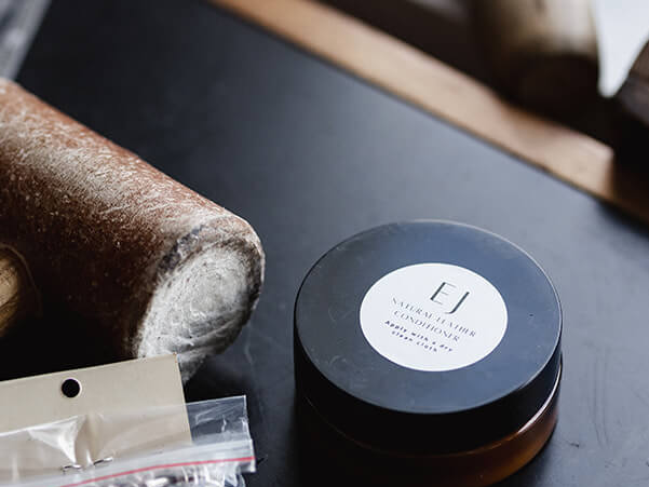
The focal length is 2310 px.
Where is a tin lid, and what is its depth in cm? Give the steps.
Position in the image: (427, 337)
Edges: (296, 337), (558, 337)
Apparent span = 558 - 296 = 262 px
Real span ~ 6.8 cm
Distance = focal length * real span / apparent span = 2310 * 6.8 / 262 = 60.0 cm
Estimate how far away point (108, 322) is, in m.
0.607
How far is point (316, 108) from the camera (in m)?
0.700
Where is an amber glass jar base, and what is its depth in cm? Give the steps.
Position in the image: (435, 465)
Edges: (311, 441), (543, 448)
Apparent span = sqrt((543 - 311)**2 + (448 - 441)**2) = 232 px
Real span ~ 6.0 cm
Distance = focal length * real span / apparent span = 2310 * 6.0 / 232 = 59.7 cm
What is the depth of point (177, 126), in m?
0.699
